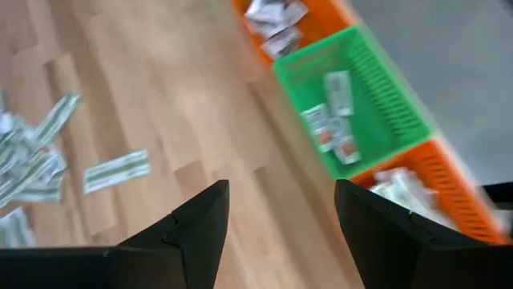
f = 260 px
Question: The green basket at [389, 125], left or right of the fingertips, and how much?
(1) 14.2cm right (2) 14.2cm left
Answer: 1

Question: how far left or right do the fingers have to go to be in line with the strip at [123, 168]
(1) 19.0cm right (2) 19.0cm left
Answer: 2

Question: Should the hand be moved left or right to match up with the orange basket at [426, 160]?
(1) right (2) left
Answer: 1

Question: fingers to the small white packet at [316, 116] how far
(1) 23.1cm (2) 12.0cm
Answer: 1

Question: How far does the TCP still need to travel forward to reach the level of the orange basket at [426, 160]?
(1) 31.0cm (2) 15.2cm
Answer: 2

Question: Along the gripper's forward direction, how far do the fingertips have left to the green basket at [389, 125]?
(1) 20.2cm (2) 12.5cm (3) 32.6cm (4) 52.6cm
Answer: 1

